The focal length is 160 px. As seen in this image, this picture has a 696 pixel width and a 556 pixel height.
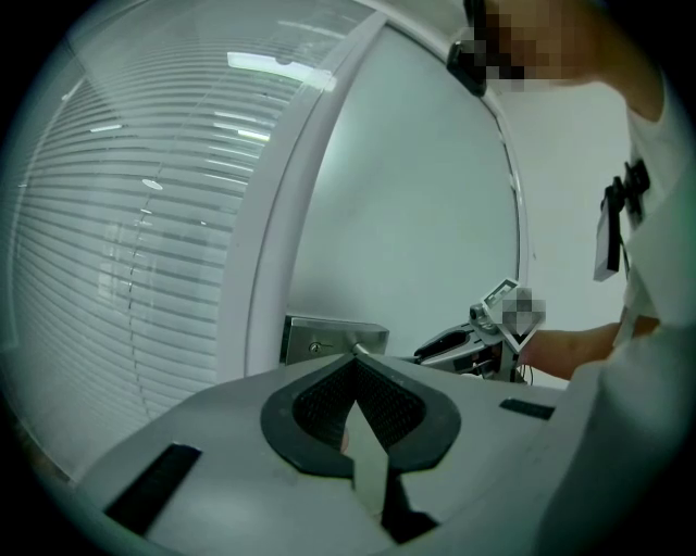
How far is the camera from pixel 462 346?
0.197m

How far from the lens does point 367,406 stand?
3.59 inches

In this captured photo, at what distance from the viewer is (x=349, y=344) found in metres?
0.232

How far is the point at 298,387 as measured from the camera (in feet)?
0.218

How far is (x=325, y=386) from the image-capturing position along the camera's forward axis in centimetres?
7.4

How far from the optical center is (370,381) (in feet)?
0.285

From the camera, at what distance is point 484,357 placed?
179 millimetres

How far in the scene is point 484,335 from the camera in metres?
0.188

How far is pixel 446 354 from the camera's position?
0.203 m

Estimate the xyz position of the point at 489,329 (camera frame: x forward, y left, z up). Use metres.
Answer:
(0.183, -0.199, -0.075)

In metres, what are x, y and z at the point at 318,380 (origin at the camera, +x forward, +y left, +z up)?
(0.073, 0.015, -0.052)

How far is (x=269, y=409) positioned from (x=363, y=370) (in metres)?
0.059

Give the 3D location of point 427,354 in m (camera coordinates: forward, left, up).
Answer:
(0.253, -0.138, -0.135)
